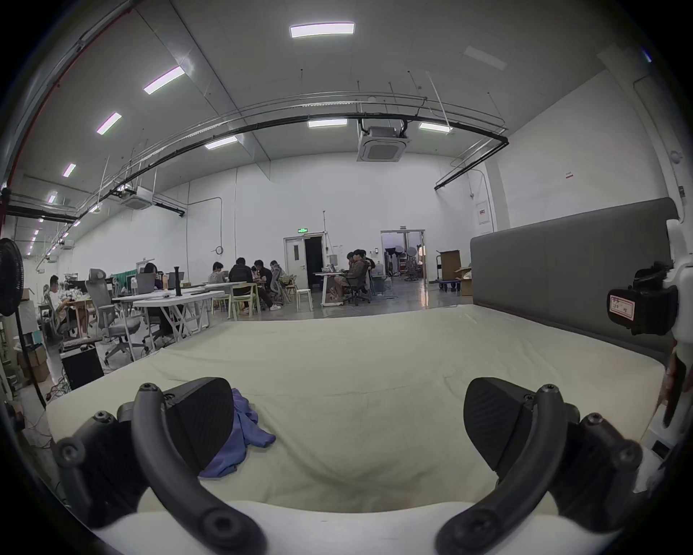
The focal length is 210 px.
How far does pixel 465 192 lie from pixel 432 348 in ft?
28.473

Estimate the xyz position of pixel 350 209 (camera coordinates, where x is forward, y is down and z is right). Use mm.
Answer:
(7108, -2475, 134)

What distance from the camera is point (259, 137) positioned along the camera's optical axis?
530.1 cm

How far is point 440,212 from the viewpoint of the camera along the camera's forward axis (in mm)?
7184

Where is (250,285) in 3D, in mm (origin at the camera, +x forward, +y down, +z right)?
(3760, 155, -1897)

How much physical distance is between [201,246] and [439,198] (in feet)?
31.375

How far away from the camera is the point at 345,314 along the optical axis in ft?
12.257

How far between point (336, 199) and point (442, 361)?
7.202 meters

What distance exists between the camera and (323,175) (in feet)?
22.948

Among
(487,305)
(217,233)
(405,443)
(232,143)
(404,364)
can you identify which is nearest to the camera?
(405,443)

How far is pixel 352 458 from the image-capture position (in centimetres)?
27.6

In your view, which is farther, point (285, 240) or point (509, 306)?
point (285, 240)

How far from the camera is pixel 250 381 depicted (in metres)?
0.563

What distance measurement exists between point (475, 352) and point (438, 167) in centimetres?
862.4

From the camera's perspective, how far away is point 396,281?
754.4cm

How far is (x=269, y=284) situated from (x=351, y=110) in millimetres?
5149

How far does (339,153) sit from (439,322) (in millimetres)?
7806

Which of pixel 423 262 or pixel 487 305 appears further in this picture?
pixel 423 262

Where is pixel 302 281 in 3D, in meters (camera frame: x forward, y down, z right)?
(7.146, 0.125, -1.575)

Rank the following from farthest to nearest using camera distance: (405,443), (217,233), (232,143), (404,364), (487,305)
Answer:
(217,233) → (232,143) → (487,305) → (404,364) → (405,443)

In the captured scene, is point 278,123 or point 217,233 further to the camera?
point 217,233

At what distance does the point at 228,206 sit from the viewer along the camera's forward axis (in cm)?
683.0

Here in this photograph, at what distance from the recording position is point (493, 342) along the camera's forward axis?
67.4cm
